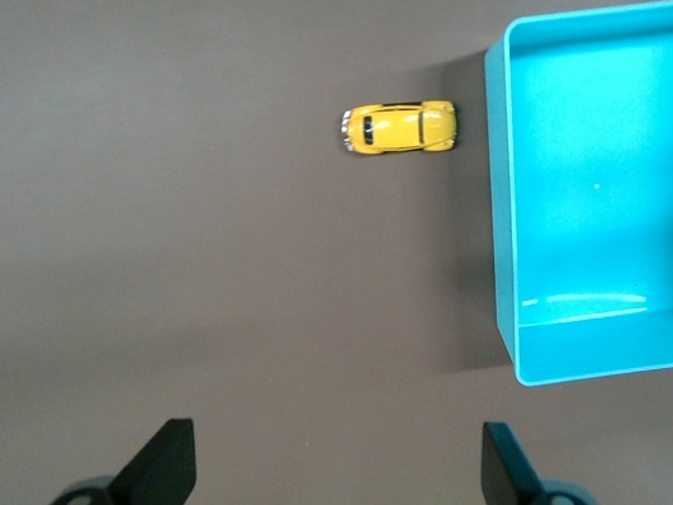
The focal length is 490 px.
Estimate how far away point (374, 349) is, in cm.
55.8
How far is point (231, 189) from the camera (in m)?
0.50
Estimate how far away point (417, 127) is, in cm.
45.8
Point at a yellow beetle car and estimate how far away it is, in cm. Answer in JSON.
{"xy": [374, 128], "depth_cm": 45.7}
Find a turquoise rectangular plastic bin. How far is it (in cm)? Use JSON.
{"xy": [633, 116], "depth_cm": 49.4}
